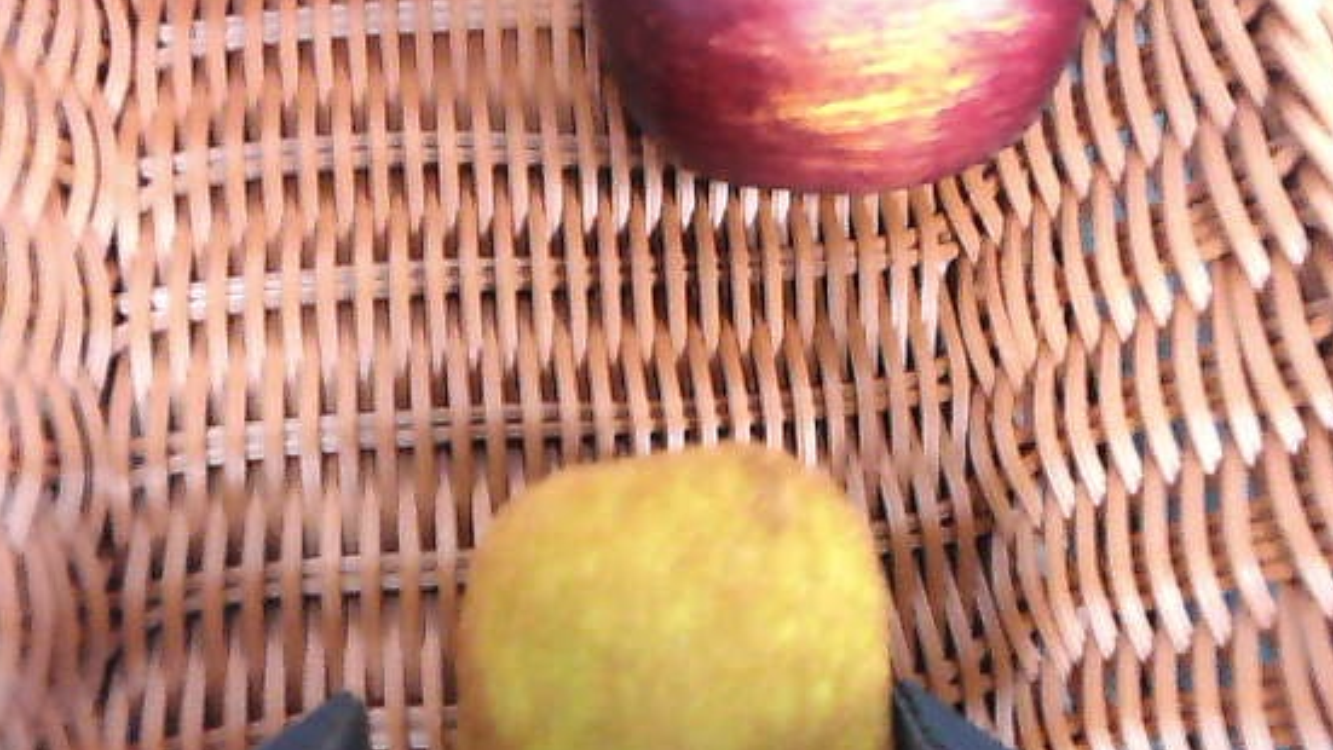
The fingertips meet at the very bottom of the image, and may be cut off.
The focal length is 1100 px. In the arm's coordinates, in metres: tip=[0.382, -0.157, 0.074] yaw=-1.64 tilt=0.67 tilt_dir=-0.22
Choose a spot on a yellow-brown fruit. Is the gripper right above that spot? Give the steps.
Yellow-brown fruit: at (673, 746)
Going straight down, the gripper lands at: (639, 720)
Offset right in the image ≈ 0.001 m
Offset up in the image ≈ -0.004 m
Image right, in the arm's axes = (cos(yaw), sin(yaw)) = (cos(-1.64), sin(-1.64)) = (-0.069, -0.998)
Image up, in the arm's axes = (-sin(yaw), cos(yaw)) = (0.998, -0.069)
Move = offset right × image right + offset up × image up = 0.001 × (-0.069, -0.998) + (-0.004) × (0.998, -0.069) = (-0.004, -0.001) m
Goal = tip + move = (0.382, -0.157) + (-0.004, -0.001) = (0.378, -0.158) m
Length of the move = √((-0.004)² + (-0.001)²) = 0.004 m
Lined up (within 0.02 m)? 0.004 < 0.02, so yes
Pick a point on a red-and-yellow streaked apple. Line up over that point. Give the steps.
Red-and-yellow streaked apple: at (843, 8)
Going straight down, the gripper lands at: (639, 720)
Offset right in the image ≈ 0.021 m
Offset up in the image ≈ 0.081 m
Image right, in the arm's axes = (cos(yaw), sin(yaw)) = (cos(-1.64), sin(-1.64)) = (-0.069, -0.998)
Image up, in the arm's axes = (-sin(yaw), cos(yaw)) = (0.998, -0.069)
Move = offset right × image right + offset up × image up = 0.021 × (-0.069, -0.998) + 0.081 × (0.998, -0.069) = (0.079, -0.027) m
Goal = tip + move = (0.382, -0.157) + (0.079, -0.027) = (0.461, -0.184) m
Length of the move = √(0.079² + (-0.027)²) = 0.083 m
Lined up to begin with (within 0.02 m)? 0.083 ≥ 0.02, so no
